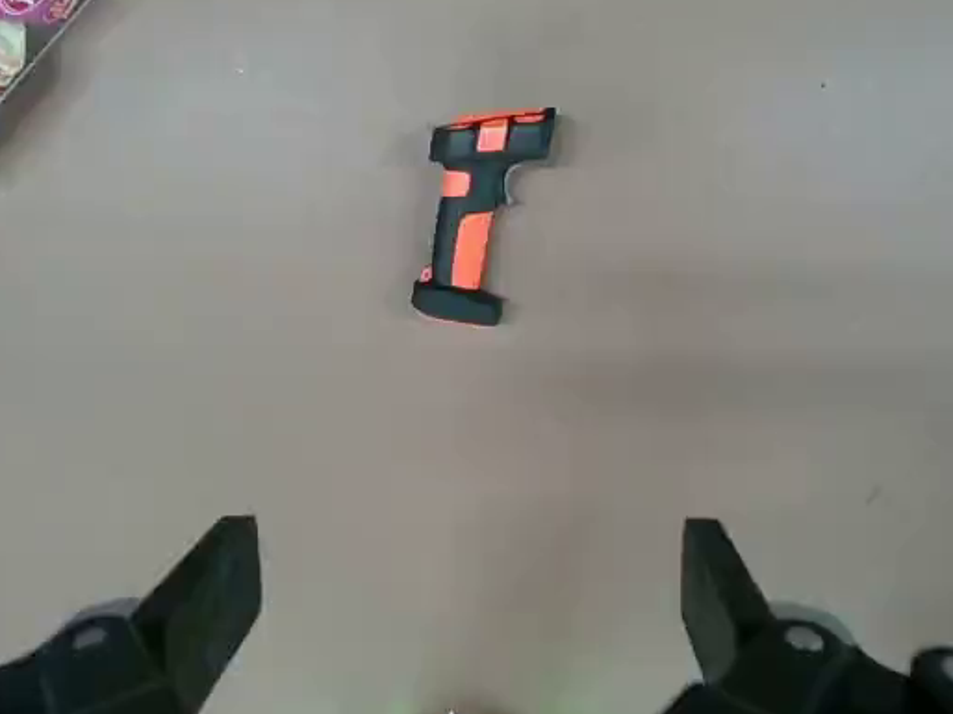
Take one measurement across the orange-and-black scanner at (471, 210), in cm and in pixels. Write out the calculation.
Actual size ≈ 17.8 cm
Endpoints: (441, 317), (499, 114)
Apparent size = √((499 − 441)² + (317 − 114)²) = 211 px
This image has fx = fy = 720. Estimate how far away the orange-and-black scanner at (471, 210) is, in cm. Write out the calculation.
Depth = focal length × actual size ÷ apparent size = 720 × 17.8 ÷ 211 = 60.7 cm
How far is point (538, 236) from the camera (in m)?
0.646
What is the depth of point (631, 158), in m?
0.637
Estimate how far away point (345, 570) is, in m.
0.691
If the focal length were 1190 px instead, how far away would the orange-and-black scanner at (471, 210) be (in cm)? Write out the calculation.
Depth = focal length × actual size ÷ apparent size = 1190 × 17.8 ÷ 211 = 100.4 cm
